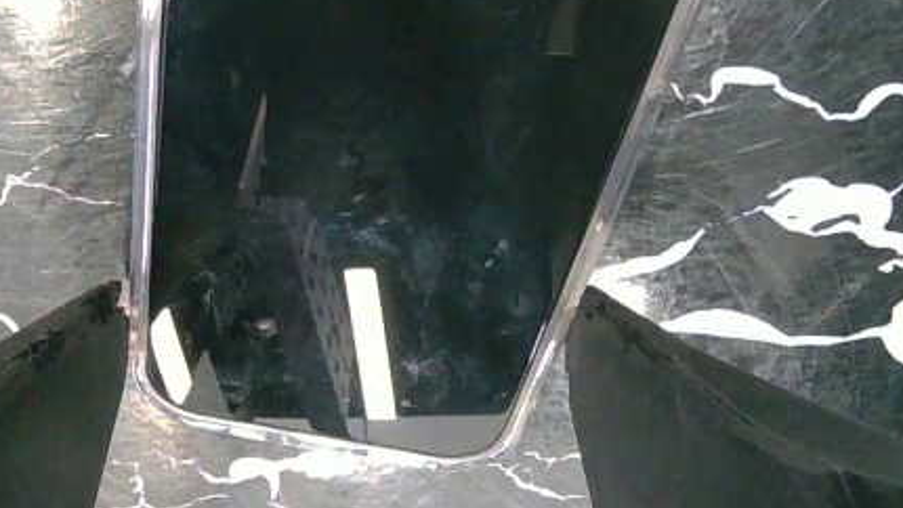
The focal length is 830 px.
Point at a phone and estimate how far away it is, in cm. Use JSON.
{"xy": [395, 61], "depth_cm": 12.6}
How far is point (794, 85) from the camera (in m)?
0.13
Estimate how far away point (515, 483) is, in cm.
17.7
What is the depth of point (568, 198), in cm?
13.8
